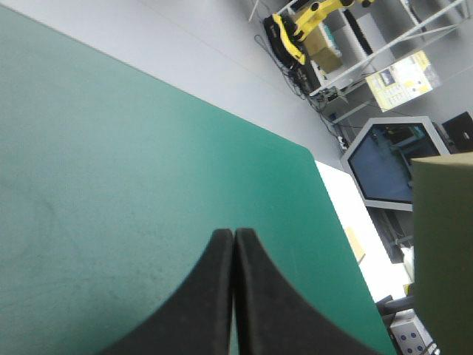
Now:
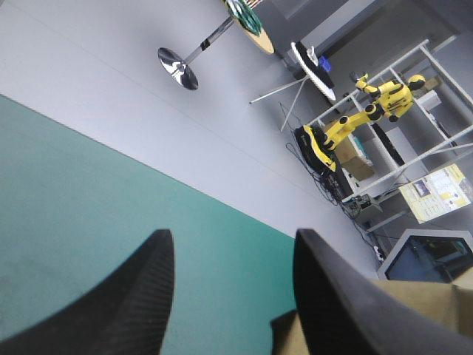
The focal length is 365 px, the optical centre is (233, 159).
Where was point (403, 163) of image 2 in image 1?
[371, 52]
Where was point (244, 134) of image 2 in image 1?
[209, 25]
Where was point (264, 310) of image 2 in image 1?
[246, 202]
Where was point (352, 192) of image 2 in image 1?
[319, 85]
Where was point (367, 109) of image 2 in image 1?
out of view
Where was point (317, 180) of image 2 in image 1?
[286, 74]
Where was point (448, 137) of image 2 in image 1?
[419, 22]
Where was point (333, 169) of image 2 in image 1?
[302, 62]
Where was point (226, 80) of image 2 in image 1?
out of view
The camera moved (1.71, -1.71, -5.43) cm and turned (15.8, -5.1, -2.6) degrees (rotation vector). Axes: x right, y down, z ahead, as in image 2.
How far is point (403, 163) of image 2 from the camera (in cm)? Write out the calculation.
Match in image 1: (371, 52)
Lens distortion: small
With the camera's turn undone = (371, 52) rotated by (-15.8, 5.1, 2.6) degrees = (406, 161)
Shift in x = 406 − 403 = 3 px, too small to triangulate
Depth by eye ≈ 402.9 cm
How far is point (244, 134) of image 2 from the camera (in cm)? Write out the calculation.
Match in image 1: (209, 25)
Lens distortion: small
With the camera's turn undone = (209, 25) rotated by (-15.8, 5.1, 2.6) degrees = (246, 131)
Shift in y = 131 − 134 = -3 px, too small to triangulate
Depth by eye ≈ 304.8 cm
